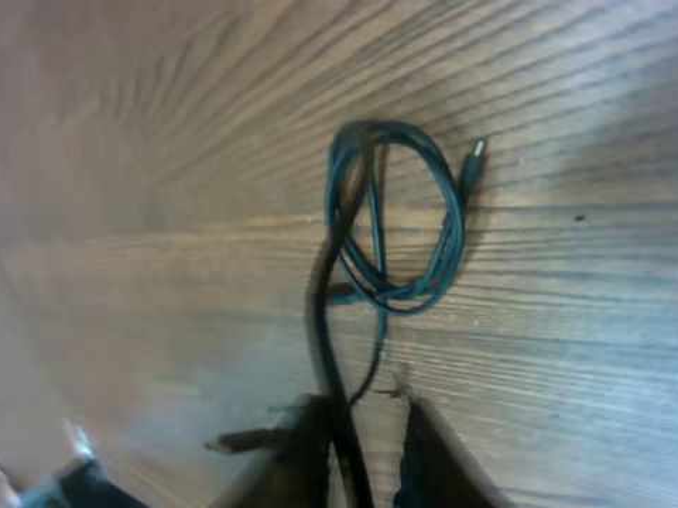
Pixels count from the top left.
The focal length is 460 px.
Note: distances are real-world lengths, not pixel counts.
Operator: dist the point at (418,347) to the point at (130,192)?
Robot: 28.9 centimetres
Operator: I want to know how far the point at (538,426) is from the camera.
Robot: 23.2 centimetres
Operator: Is the point at (569,106) more in the foreground than the point at (351,168)?
Robot: Yes
Operator: Which is farther out, the point at (130,192) or the point at (187,83)?
Robot: The point at (130,192)
Operator: Which is the more distant of the point at (20,127) and the point at (418,347)?
Robot: The point at (20,127)
